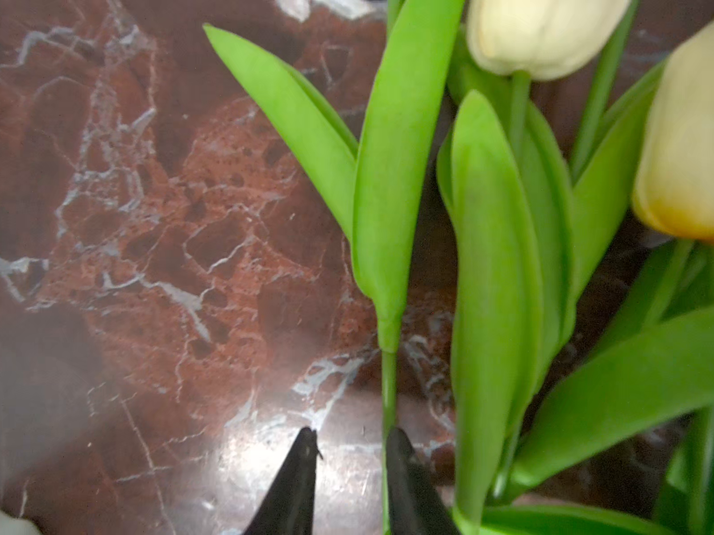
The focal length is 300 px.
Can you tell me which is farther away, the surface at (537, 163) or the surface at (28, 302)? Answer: The surface at (28, 302) is deeper.
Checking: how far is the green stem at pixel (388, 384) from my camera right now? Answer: The green stem at pixel (388, 384) sits about 4.4 inches away.
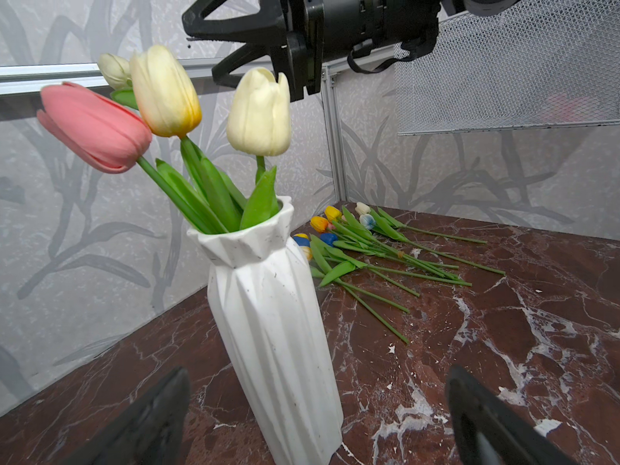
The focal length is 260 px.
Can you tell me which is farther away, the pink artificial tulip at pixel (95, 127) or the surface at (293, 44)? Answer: The surface at (293, 44) is deeper.
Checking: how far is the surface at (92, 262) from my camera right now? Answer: The surface at (92, 262) sits about 18.3 inches away.
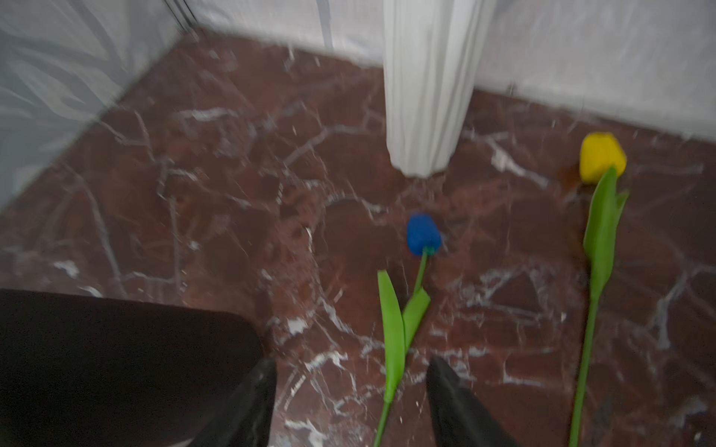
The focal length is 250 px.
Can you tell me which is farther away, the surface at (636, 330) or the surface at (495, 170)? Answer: The surface at (495, 170) is deeper.
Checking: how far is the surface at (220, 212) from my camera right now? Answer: The surface at (220, 212) sits about 13.4 inches away.
